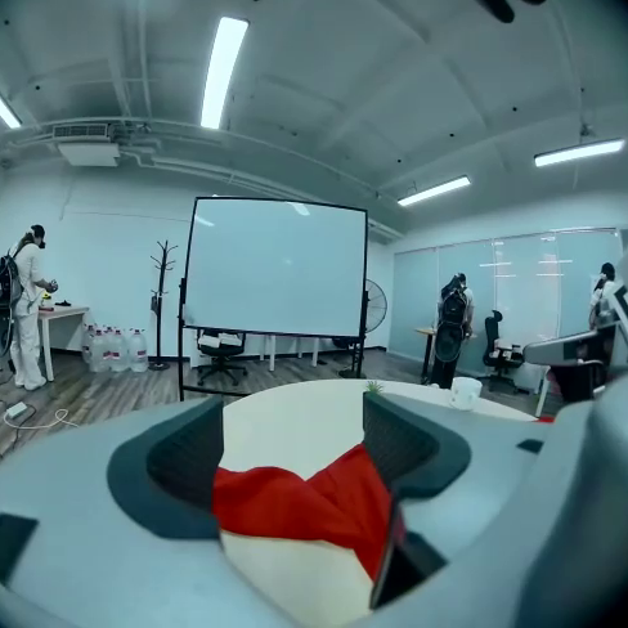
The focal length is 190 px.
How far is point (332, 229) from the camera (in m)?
1.221
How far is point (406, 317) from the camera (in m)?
3.924
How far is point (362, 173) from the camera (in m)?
3.368
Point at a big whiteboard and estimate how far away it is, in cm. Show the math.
Location: (274, 273)
Edges: (272, 332), (279, 201)
Size in the image = √((279 − 272)² + (332 − 201)²) = 131 px
True size ≈ 86.2 cm
Depth = focal length × true size ÷ size in the image = 190 × 86.2 ÷ 131 = 125.0 cm
